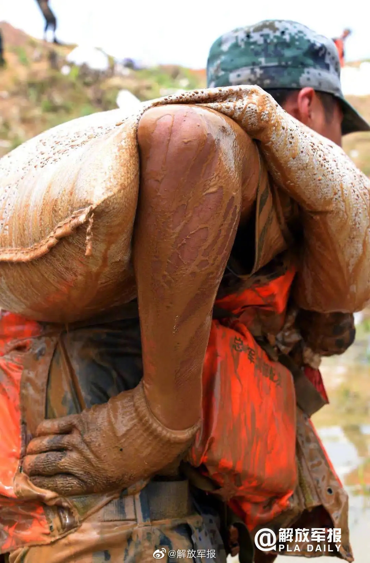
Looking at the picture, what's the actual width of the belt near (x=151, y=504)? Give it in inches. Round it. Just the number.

2

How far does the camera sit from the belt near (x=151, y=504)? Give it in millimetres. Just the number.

1255

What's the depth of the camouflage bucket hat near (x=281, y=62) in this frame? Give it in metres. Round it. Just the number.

1.47

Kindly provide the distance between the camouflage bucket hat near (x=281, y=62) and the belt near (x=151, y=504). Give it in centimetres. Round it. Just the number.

66

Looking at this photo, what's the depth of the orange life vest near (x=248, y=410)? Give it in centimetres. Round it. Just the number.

129

